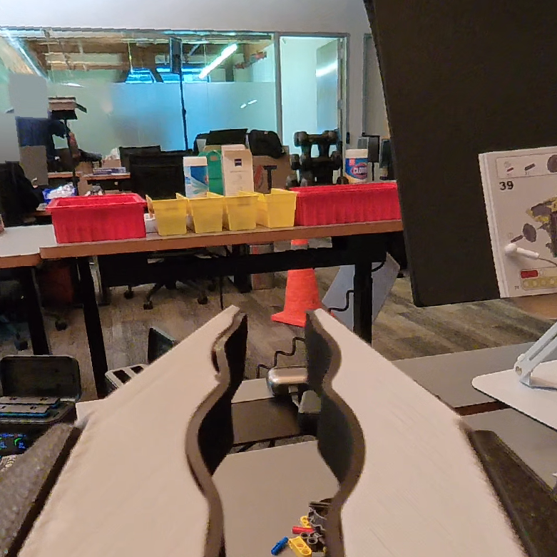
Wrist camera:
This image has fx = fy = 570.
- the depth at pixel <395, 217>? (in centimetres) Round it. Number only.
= 195
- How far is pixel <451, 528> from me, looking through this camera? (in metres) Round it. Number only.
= 0.07
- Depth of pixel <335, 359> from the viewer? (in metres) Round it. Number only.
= 0.11
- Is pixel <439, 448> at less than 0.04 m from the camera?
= no
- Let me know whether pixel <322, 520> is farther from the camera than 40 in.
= no
